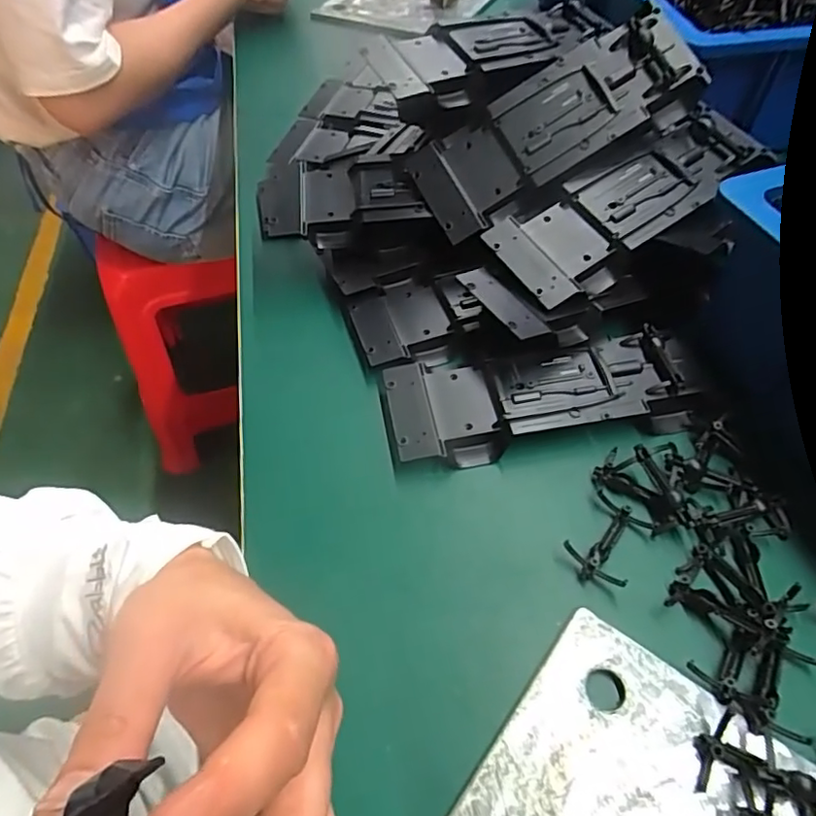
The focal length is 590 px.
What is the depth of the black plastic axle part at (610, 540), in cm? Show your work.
Opposite edges: (577, 574), (653, 526)
True size ≈ 4.8 cm
Apparent size = √((653 - 577)² + (574 - 526)²) = 90 px
Distance = focal length × true size / apparent size = 590 × 4.8 / 90 = 31.5 cm
